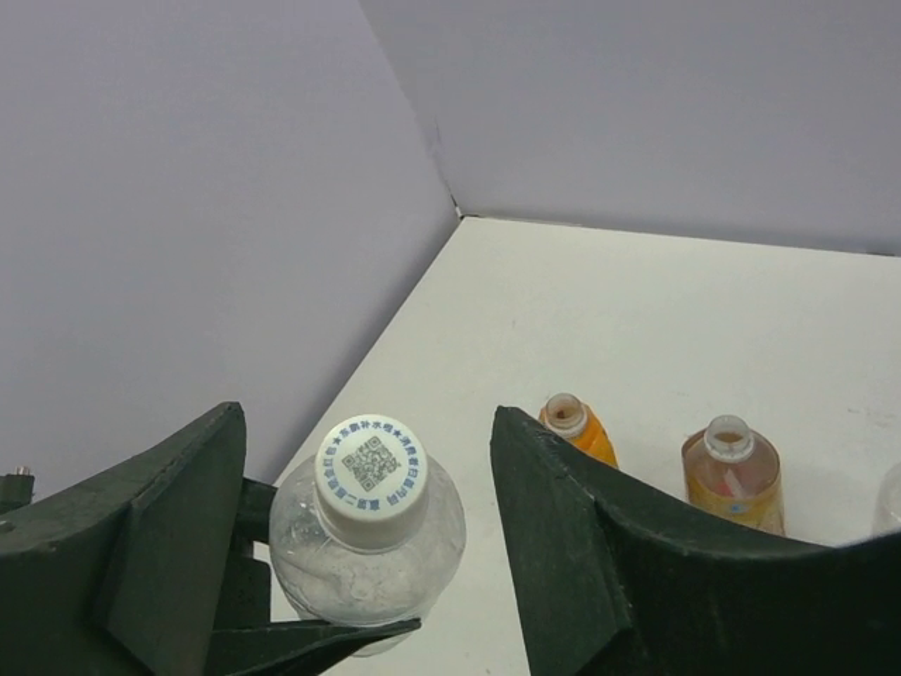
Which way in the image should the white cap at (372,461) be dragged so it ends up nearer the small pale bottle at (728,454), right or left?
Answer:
Right.
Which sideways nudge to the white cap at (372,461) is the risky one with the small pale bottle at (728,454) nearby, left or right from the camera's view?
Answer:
Right.
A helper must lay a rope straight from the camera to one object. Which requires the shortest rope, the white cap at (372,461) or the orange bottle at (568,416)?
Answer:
The white cap.
